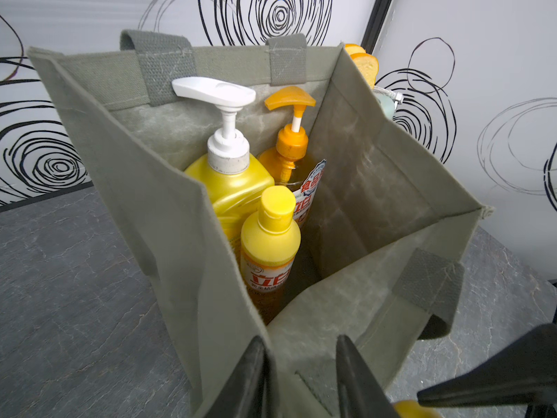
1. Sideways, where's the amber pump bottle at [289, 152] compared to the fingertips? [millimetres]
left 11 mm
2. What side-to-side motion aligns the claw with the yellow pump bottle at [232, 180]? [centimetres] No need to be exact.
left 6 cm
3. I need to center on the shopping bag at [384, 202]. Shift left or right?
right
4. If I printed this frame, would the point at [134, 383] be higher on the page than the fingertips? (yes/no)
no
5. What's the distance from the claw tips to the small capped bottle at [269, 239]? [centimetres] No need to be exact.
roughly 10 cm
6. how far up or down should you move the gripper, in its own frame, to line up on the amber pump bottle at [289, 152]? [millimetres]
up 24 mm
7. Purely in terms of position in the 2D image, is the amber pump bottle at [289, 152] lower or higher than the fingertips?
higher
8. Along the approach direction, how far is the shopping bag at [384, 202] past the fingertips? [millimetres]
roughly 153 mm
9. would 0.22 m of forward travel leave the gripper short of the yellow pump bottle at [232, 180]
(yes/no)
no
